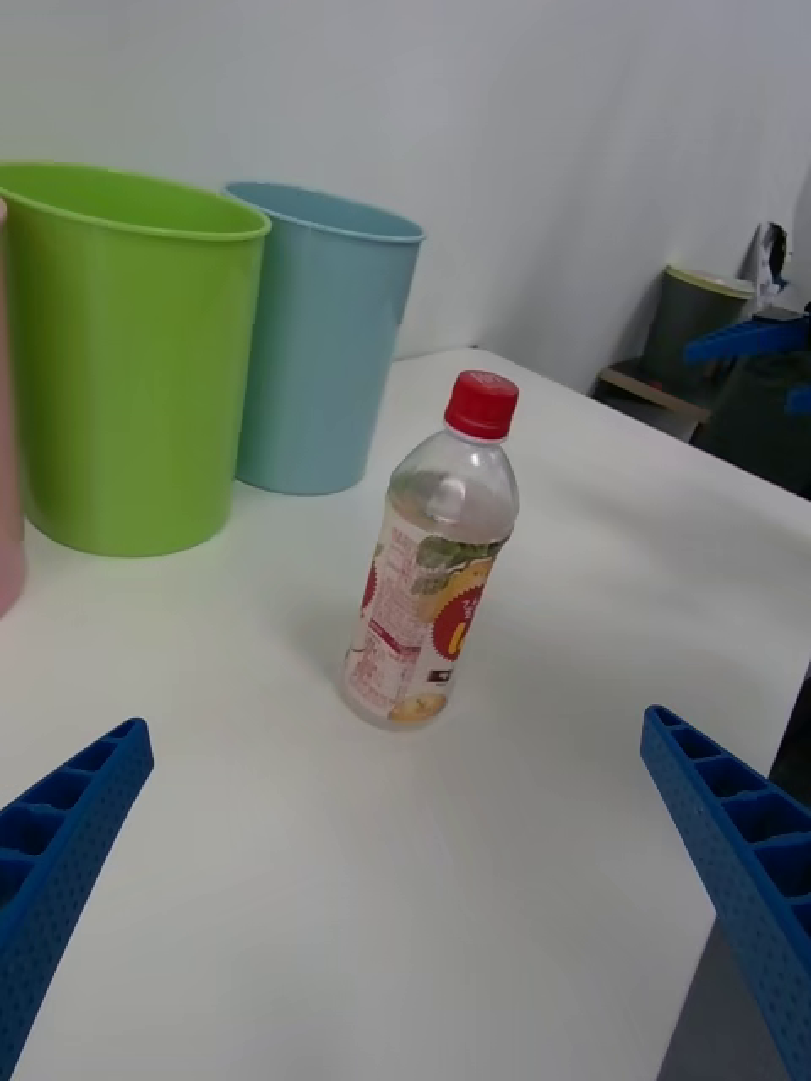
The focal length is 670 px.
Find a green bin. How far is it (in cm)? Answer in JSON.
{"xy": [117, 363], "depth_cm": 38.5}
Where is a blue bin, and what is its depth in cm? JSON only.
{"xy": [321, 338], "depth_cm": 50.3}
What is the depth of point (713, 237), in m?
1.734
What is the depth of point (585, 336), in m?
1.414
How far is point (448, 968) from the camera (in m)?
0.286
